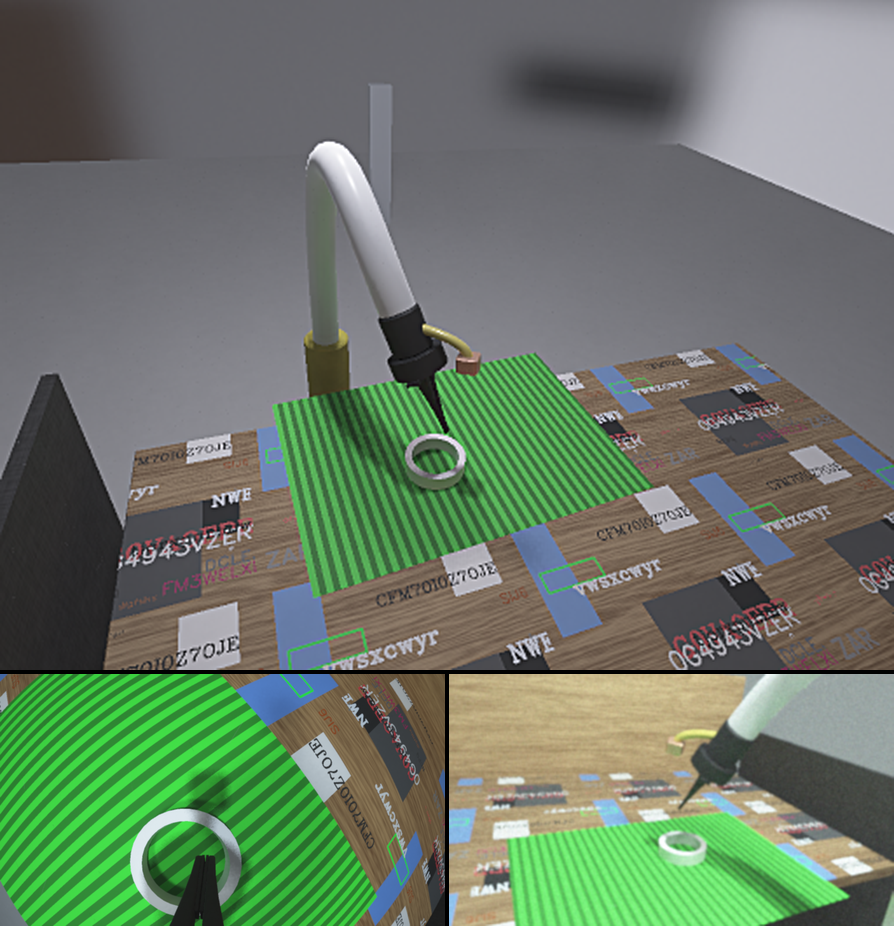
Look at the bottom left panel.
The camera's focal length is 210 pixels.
Q: Is the arm lined up on the roll of tape, give or take 41 mm?
A. No B. Yes
A: A
Q: How far away along the pointing direction is the roll of tape from the gripper fingertips?
A. 47 mm B. 24 mm
A: A
